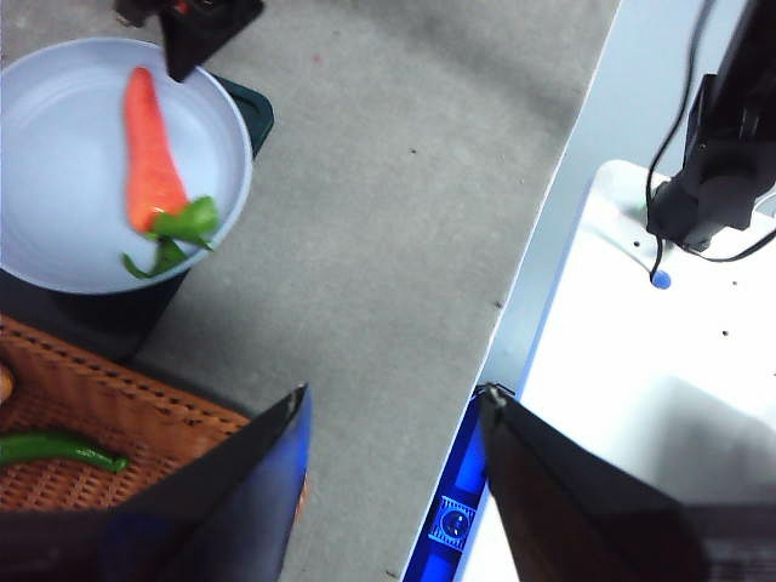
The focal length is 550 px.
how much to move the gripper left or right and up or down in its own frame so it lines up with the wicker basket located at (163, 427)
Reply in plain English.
Move the gripper 15.2 cm left and 13.7 cm down.
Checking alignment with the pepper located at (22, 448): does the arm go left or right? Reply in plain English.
The pepper located at (22, 448)? left.
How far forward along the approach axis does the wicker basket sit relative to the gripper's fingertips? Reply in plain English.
19.2 cm forward.
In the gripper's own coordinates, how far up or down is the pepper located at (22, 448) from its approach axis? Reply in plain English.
I'd say 14.5 cm down.
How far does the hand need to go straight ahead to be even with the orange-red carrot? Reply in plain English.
32.1 cm ahead.
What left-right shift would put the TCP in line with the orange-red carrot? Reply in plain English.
For the orange-red carrot: 19.1 cm left.
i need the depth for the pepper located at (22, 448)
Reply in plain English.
About 35.2 cm.
